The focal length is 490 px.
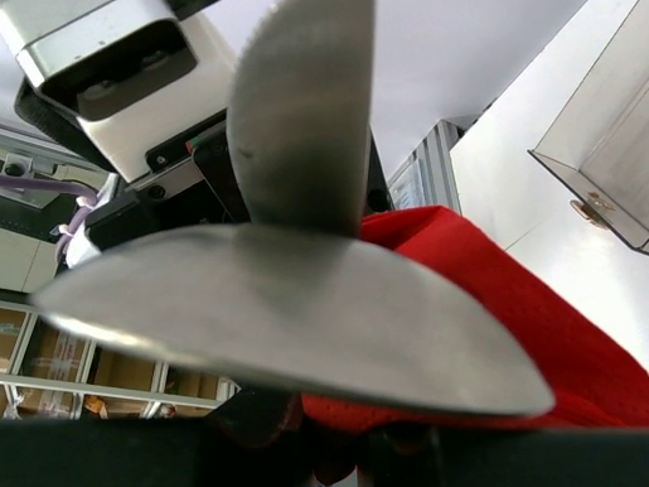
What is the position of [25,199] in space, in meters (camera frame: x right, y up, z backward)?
(-0.459, 0.066, -0.773)

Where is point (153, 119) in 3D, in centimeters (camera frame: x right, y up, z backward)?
(-5.7, 4.1, -16.7)

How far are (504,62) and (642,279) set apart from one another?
15.16 inches

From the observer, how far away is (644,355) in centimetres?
37.0

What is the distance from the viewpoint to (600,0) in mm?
522

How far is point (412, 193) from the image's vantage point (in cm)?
78.1

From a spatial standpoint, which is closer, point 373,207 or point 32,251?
point 373,207

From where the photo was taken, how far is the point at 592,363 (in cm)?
8.4

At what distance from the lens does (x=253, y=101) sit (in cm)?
8.4

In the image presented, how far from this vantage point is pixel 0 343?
7.966ft

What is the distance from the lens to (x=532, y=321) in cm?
8.6

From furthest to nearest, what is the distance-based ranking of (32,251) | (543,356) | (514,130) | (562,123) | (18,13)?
(32,251), (514,130), (562,123), (18,13), (543,356)

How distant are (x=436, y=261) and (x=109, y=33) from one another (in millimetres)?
107

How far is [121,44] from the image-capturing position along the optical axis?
13.8cm

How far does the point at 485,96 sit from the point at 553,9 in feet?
0.463

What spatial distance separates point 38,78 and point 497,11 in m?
0.602

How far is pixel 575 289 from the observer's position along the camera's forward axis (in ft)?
1.471

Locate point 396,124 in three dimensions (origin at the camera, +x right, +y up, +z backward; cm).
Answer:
(11.1, 18.3, -76.3)

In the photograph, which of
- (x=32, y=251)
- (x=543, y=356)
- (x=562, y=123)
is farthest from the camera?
(x=32, y=251)

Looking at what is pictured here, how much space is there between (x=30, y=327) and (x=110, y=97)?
277.0 centimetres

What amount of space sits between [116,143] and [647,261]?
15.90 inches

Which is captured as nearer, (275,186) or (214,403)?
(275,186)

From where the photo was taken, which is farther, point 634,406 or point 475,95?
point 475,95
